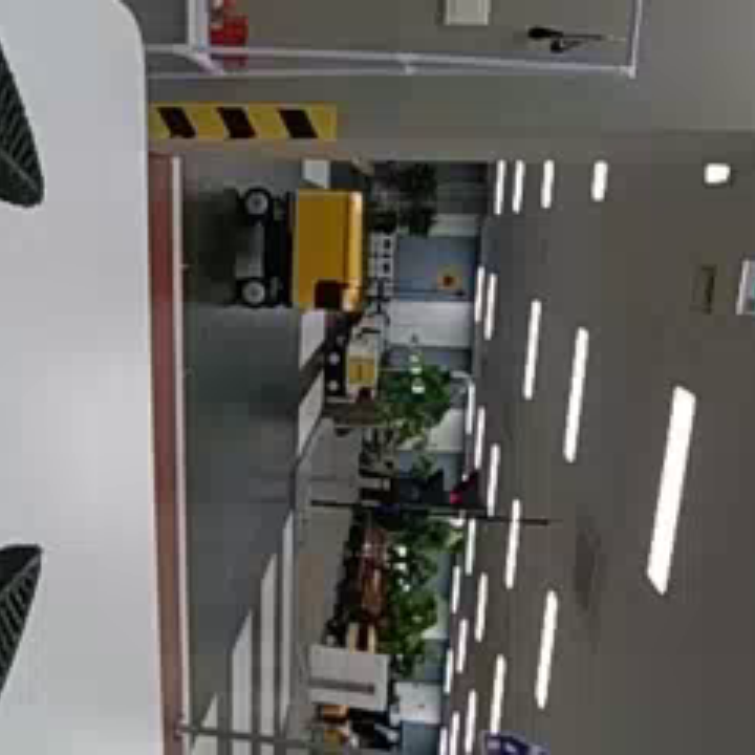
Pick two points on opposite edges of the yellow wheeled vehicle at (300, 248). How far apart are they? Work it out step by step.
True size ≈ 69.4 cm
Edge pixels: (300, 190), (300, 306)
Size in pixels = 306 - 190 = 116 px
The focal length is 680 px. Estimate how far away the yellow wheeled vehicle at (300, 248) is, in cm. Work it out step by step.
Distance = focal length * true size / size in pixels = 680 * 69.4 / 116 = 406.8 cm
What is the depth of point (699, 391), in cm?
386.9
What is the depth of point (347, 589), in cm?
819.1
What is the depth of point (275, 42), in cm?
199.0
